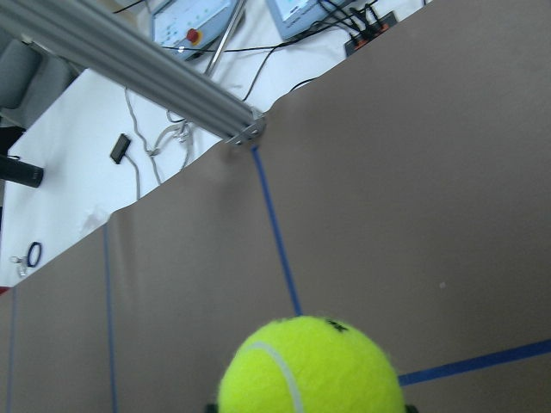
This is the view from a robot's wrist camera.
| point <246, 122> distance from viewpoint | 0.587 m |
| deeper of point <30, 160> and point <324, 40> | Point <30, 160> |
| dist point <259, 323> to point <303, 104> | 0.313 m |
